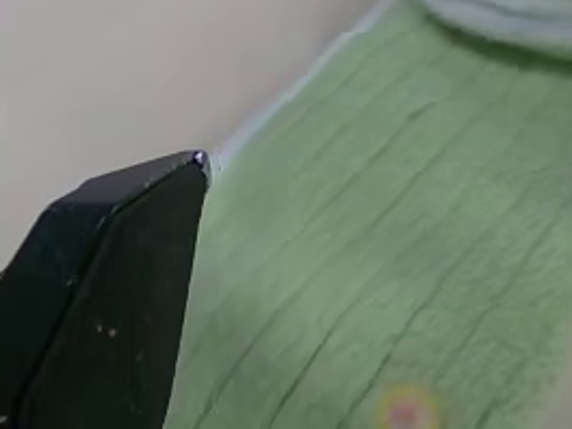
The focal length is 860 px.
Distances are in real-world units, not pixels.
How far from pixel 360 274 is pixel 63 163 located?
0.310 feet

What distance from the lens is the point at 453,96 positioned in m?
0.238

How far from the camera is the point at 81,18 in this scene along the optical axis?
0.294 meters

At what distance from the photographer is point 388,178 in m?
0.224

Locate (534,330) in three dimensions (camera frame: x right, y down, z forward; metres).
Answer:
(0.056, 0.027, 0.193)

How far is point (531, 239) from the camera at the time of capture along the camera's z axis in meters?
0.206

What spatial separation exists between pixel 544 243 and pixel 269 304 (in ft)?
0.221

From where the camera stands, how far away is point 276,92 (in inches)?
9.94

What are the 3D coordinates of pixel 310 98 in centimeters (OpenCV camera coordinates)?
(0.7, -3.3, 24.8)

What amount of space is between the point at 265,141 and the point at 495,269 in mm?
74

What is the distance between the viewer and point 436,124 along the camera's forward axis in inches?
9.16

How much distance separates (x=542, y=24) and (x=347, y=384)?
4.62 inches

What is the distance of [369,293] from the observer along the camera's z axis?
0.666ft

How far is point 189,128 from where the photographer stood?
0.821ft

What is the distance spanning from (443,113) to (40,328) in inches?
7.14

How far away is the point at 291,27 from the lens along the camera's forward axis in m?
0.271

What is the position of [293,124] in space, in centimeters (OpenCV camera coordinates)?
(0.2, -2.5, 24.1)
